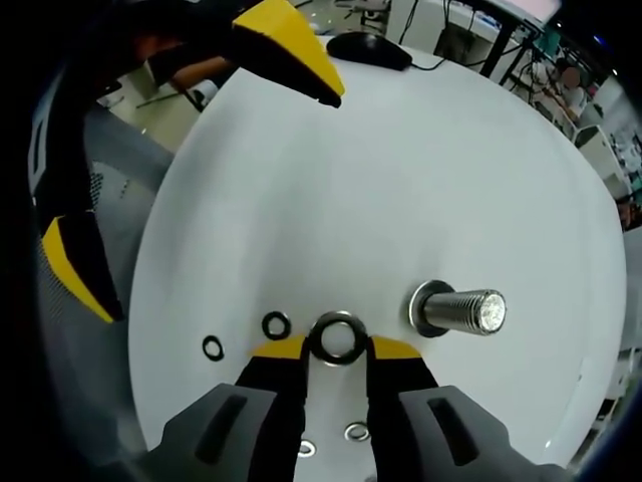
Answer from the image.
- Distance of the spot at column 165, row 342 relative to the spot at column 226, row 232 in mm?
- around 107 millimetres
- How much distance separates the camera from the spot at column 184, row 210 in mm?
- around 146 millimetres
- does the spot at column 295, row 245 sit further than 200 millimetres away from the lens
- no
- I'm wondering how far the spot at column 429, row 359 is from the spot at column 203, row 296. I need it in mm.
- around 162 millimetres
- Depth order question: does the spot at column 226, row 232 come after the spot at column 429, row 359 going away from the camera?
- yes
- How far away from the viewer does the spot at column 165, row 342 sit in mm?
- around 121 millimetres
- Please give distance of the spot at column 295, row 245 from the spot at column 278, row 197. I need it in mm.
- around 38 millimetres
